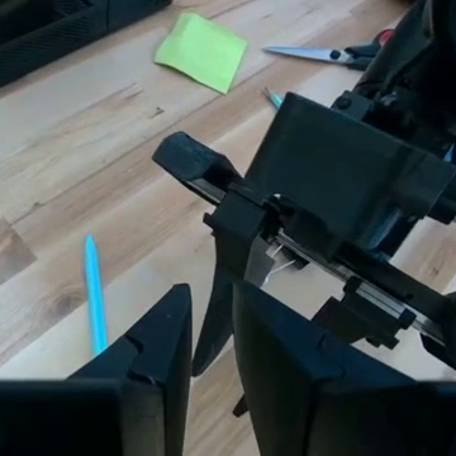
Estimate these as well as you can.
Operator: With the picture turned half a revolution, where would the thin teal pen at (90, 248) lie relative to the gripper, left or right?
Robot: Right.
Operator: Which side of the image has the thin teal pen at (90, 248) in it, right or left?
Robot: Left.
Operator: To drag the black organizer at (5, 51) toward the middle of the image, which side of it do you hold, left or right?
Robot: Right.
